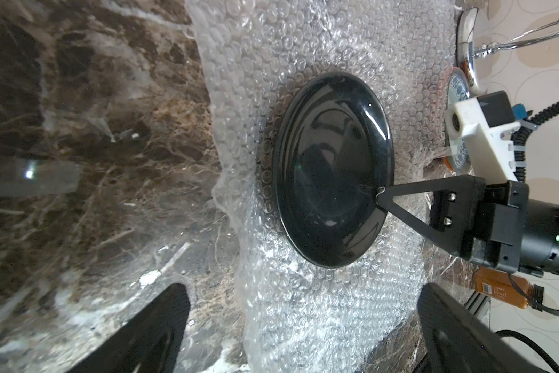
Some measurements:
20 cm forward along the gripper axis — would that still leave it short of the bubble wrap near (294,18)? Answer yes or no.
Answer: no
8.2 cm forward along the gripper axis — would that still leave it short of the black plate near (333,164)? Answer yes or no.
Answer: yes
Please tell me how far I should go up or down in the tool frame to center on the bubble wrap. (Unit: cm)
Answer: 10.0 cm up
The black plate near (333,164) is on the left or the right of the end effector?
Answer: right
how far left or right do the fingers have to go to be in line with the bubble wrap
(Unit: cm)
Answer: 0.5 cm left
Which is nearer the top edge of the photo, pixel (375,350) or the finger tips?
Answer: the finger tips
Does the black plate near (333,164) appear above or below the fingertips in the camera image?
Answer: above
